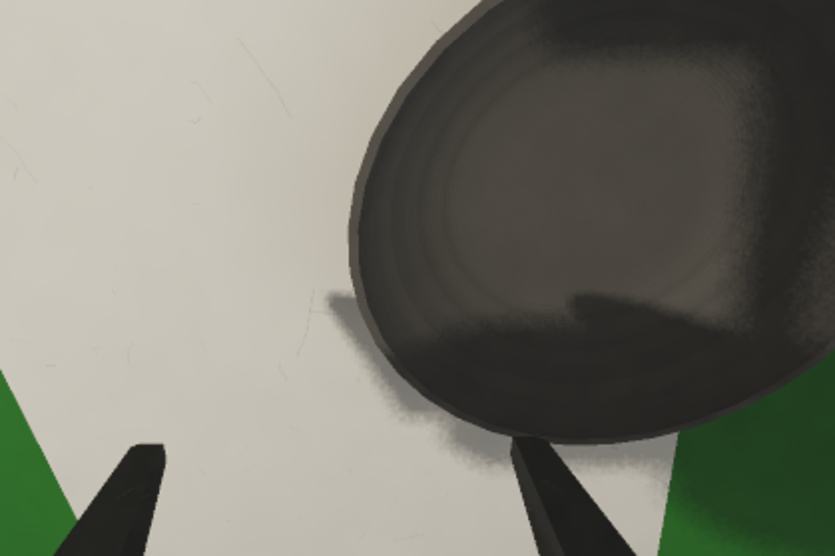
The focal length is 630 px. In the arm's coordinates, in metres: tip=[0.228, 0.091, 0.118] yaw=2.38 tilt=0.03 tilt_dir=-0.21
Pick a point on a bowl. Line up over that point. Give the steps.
Bowl: pixel (632, 184)
Spot straight below the gripper: (339, 233)
Error right in the image ≈ 0.098 m
Error up in the image ≈ 0.019 m
Image right, in the arm's axes = (cos(yaw), sin(yaw)) = (cos(2.38), sin(2.38)) = (-0.724, 0.690)
Image up, in the arm's axes = (-sin(yaw), cos(yaw)) = (-0.690, -0.724)
Move = error right × image right + error up × image up = 0.098 × (-0.724, 0.690) + 0.019 × (-0.690, -0.724) = (-0.084, 0.054) m
Goal = tip + move = (0.228, 0.091) + (-0.084, 0.054) = (0.144, 0.145) m
Distance to move = √((-0.084)² + 0.054²) = 0.100 m
Already lined up (within 0.02 m)? 0.100 ≥ 0.02, so no
